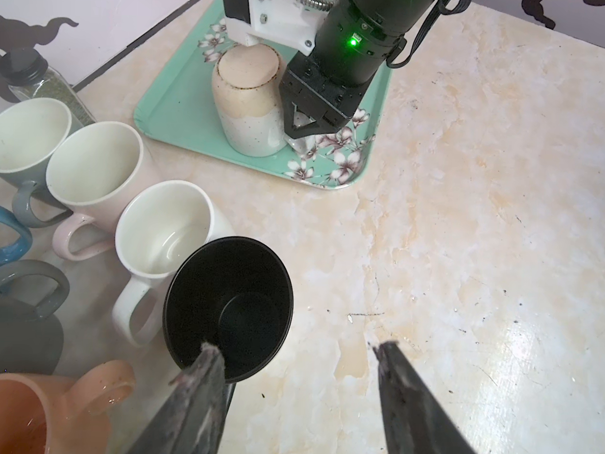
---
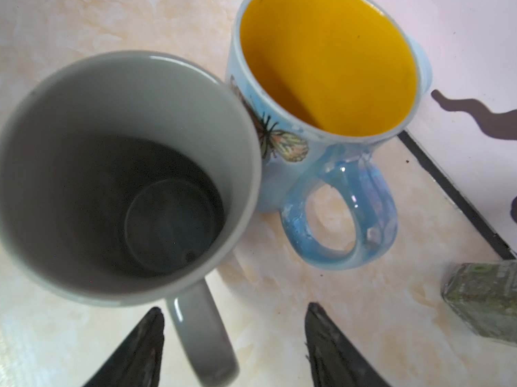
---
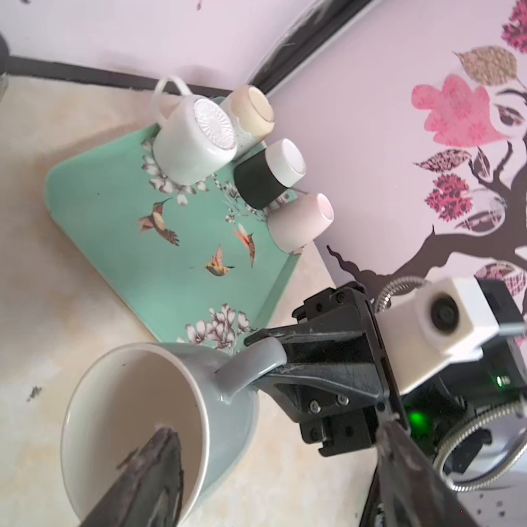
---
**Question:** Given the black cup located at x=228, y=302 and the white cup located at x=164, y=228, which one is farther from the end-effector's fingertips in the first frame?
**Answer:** the white cup

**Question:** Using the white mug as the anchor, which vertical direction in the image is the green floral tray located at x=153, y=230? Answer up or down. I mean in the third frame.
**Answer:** down

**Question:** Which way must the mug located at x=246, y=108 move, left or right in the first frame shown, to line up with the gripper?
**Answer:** right

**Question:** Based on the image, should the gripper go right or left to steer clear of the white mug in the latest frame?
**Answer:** right

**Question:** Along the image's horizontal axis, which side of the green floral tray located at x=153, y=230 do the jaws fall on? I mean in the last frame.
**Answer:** right

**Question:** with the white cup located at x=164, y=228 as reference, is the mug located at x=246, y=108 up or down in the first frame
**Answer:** up

